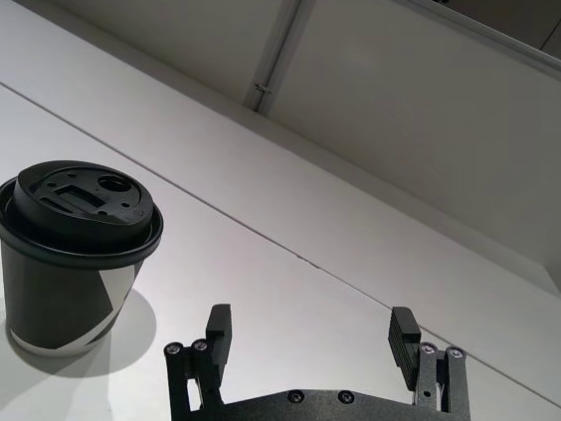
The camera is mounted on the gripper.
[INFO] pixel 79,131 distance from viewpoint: 19 in
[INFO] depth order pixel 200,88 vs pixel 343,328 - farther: pixel 200,88
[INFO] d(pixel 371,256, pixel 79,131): 17 in
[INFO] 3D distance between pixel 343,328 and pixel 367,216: 13 in
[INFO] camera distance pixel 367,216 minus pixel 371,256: 5 in
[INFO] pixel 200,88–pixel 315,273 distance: 25 in
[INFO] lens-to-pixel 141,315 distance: 12 in
